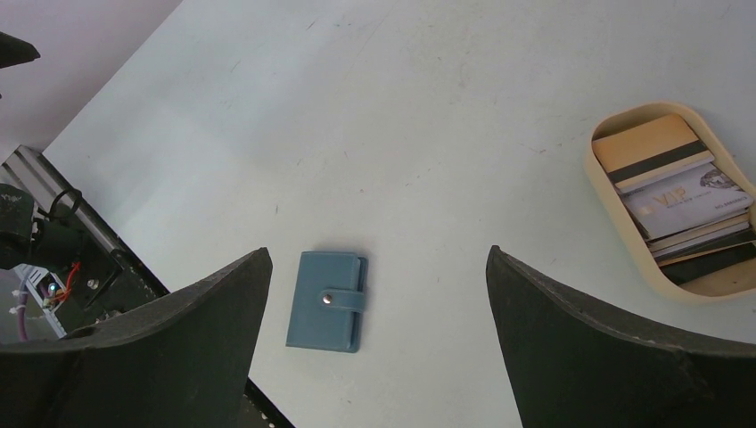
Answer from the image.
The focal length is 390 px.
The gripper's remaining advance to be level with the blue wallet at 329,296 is 10.7 cm.
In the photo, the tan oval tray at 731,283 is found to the right of the gripper.
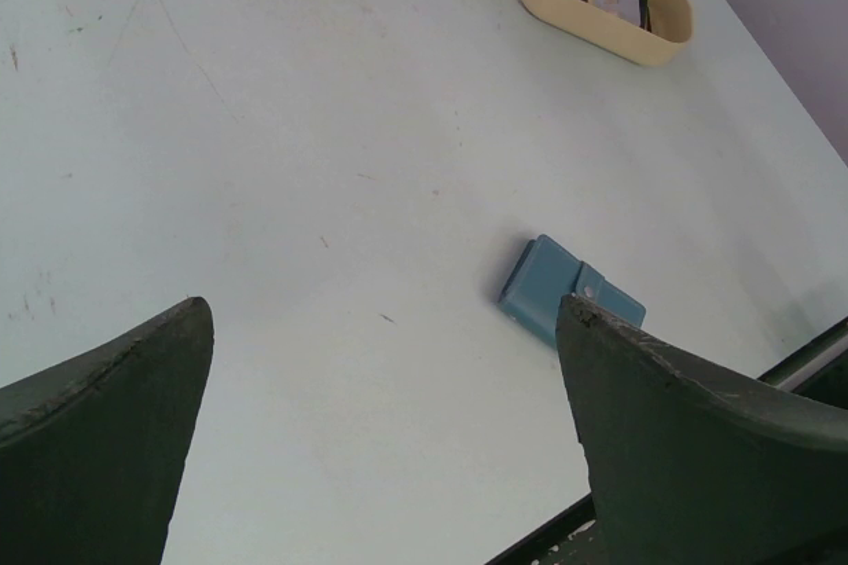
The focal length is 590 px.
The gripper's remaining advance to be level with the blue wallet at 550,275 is 18.1 cm.
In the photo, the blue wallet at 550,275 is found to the right of the gripper.
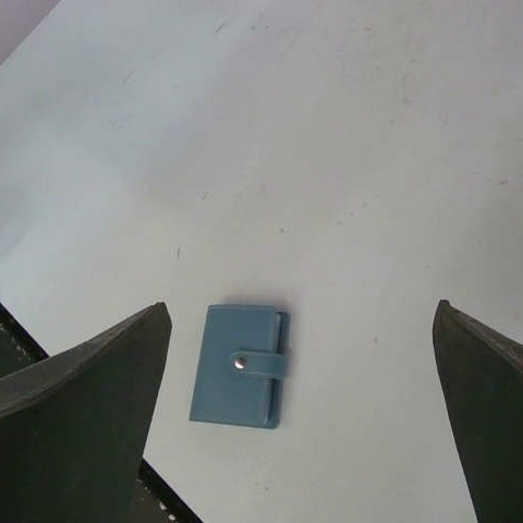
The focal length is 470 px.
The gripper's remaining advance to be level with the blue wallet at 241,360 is 10.8 cm.
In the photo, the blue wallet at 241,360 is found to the left of the gripper.
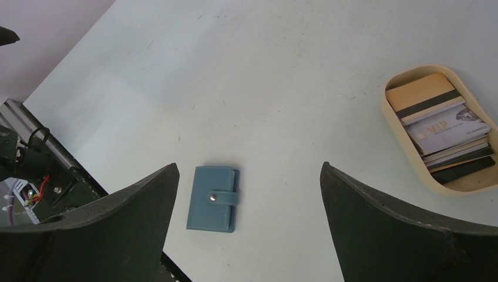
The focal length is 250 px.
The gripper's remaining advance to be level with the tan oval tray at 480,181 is 8.5 cm.
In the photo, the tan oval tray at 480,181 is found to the right of the gripper.
